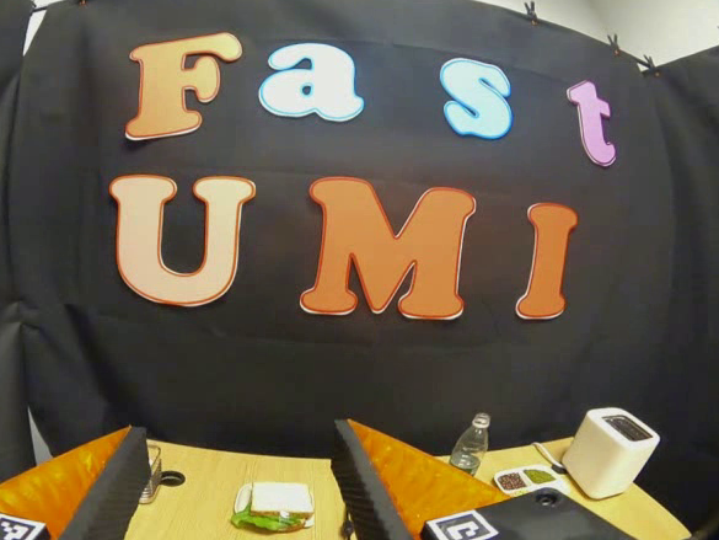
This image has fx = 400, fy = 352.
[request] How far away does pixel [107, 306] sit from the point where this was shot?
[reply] Pixel [107, 306] sits 0.754 m from the camera.
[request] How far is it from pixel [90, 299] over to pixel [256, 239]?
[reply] Measured in 3D, the distance from pixel [90, 299] to pixel [256, 239] is 0.428 m.
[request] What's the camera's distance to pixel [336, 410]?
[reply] The camera sees pixel [336, 410] at a depth of 0.846 m.
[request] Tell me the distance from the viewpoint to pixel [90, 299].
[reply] From where the picture was taken, pixel [90, 299] is about 0.744 m away.
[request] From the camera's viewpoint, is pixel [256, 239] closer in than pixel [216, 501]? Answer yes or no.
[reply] No.
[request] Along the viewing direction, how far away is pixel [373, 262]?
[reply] The picture puts pixel [373, 262] at a depth of 0.816 m.
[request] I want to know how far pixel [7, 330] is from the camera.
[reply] From where the picture was taken, pixel [7, 330] is about 0.593 m away.
